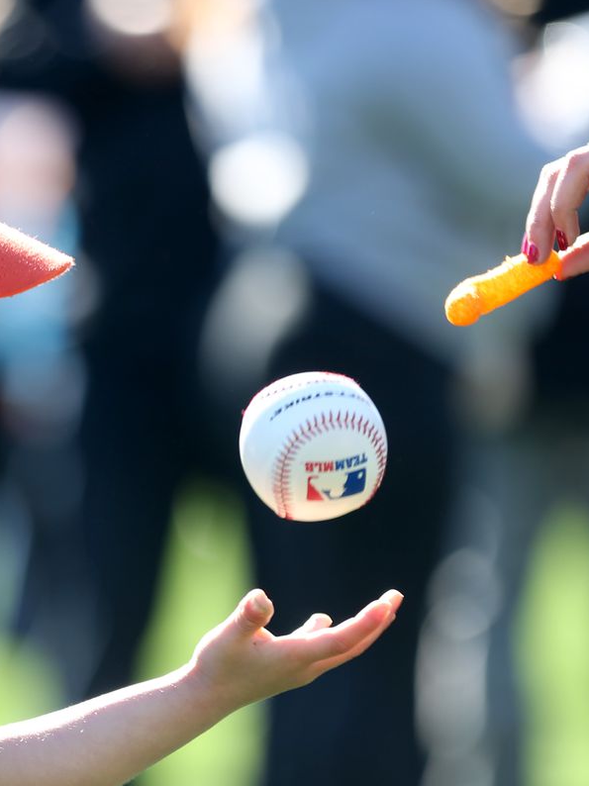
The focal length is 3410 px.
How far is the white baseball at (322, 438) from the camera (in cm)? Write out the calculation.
Edges: (313, 372), (313, 522)
True size ≈ 23.3 cm
Apparent size = 522 − 372 = 150 px
Distance from the camera = focal length × true size / apparent size = 3410 × 23.3 / 150 = 529.7 cm
